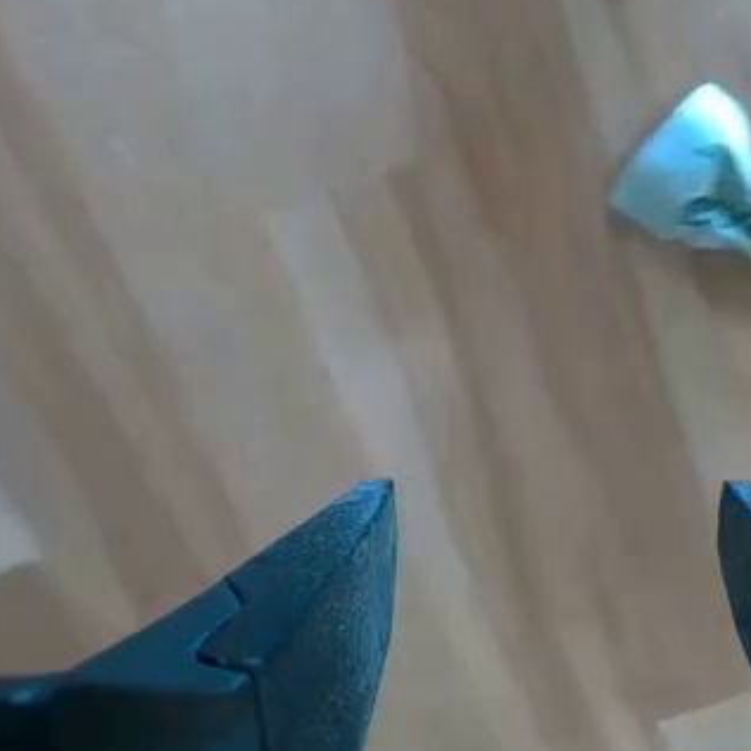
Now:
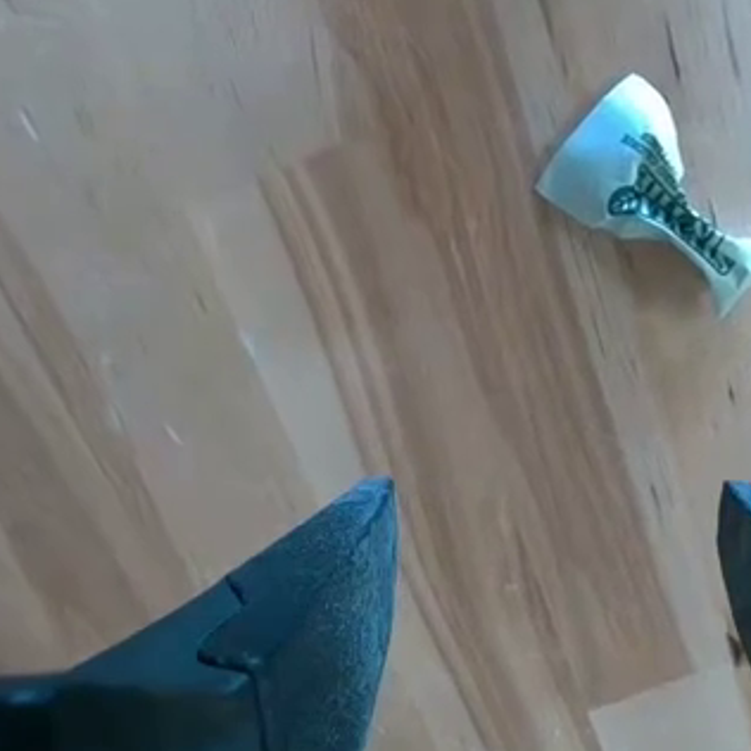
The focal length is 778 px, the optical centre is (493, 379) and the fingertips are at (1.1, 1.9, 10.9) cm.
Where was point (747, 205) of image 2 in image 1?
out of view
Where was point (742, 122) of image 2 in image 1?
out of view
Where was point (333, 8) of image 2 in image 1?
[410, 27]
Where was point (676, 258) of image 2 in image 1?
[750, 267]
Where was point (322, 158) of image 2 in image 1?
[396, 174]
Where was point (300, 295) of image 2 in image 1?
[373, 305]
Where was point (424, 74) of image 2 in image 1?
[497, 89]
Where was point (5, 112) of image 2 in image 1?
[102, 137]
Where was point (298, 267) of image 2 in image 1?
[372, 278]
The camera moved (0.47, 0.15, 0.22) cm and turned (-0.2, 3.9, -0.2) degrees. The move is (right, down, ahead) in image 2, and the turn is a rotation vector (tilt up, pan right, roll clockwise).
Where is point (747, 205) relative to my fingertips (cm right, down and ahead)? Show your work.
Match in image 1: out of view, so can't triangulate
Estimated depth: about 18.7 cm
Right of the camera = (x - centre x) * depth / focal length = (747 - 493) * 18.7 / 778 = 6.1 cm
Down from the camera = (y - centre y) * depth / focal length = (205 - 379) * 18.7 / 778 = -4.2 cm
From the fingertips = (right, down, depth) - fingertips = (6.1, -4.2, 18.7) - (1.1, 1.9, 10.9) = (5.0, -6.1, 7.8) cm
Would closing now pinch that exact spot? no
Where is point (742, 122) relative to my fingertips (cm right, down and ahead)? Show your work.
Match in image 1: out of view, so can't triangulate
Estimated depth: about 18.1 cm
Right of the camera = (x - centre x) * depth / focal length = (742 - 493) * 18.1 / 778 = 5.8 cm
Down from the camera = (y - centre y) * depth / focal length = (122 - 379) * 18.1 / 778 = -6.0 cm
From the fingertips = (right, down, depth) - fingertips = (5.8, -6.0, 18.1) - (1.1, 1.9, 10.9) = (4.7, -7.9, 7.2) cm
Would closing now pinch that exact spot? no
